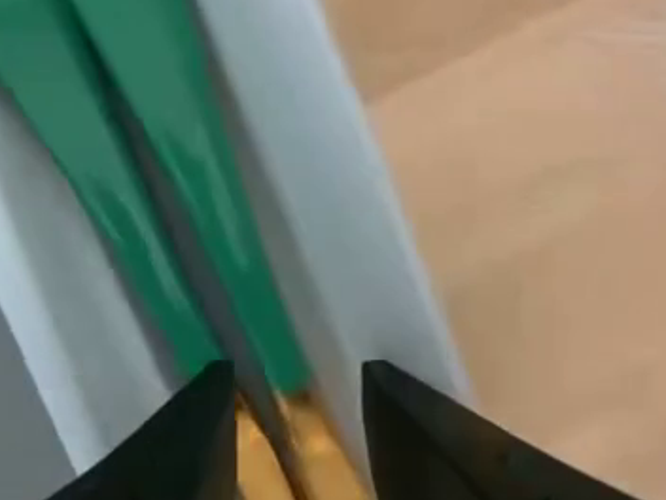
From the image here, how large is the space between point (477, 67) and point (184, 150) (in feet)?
0.25

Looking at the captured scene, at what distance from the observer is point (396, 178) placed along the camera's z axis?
153 mm

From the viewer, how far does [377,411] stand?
0.09m

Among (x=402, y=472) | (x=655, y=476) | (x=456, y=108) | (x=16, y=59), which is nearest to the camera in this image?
(x=402, y=472)

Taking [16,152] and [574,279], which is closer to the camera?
[16,152]

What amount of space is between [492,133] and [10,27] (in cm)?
11.1

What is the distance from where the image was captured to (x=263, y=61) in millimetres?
112

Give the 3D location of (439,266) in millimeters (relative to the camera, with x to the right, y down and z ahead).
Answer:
(26, 4, 157)

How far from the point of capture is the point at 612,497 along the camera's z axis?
6.8 centimetres

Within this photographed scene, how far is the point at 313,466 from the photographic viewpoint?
13.8cm

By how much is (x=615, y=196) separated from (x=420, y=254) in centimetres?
5.2

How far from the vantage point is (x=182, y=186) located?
0.12 m

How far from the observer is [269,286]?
129 millimetres

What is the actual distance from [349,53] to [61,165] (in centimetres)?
7.1

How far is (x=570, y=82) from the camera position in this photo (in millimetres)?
162

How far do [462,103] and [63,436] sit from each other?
0.12 m

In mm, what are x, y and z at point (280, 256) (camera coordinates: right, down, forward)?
(-11, 1, 128)

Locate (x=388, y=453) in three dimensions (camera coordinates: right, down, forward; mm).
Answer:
(8, 29, 89)

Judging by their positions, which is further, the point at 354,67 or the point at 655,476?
the point at 655,476

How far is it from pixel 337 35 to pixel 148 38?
48 mm

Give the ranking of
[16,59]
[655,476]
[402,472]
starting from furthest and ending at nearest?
[655,476]
[16,59]
[402,472]

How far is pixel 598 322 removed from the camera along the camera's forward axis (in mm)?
169

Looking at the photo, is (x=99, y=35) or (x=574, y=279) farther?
(x=574, y=279)
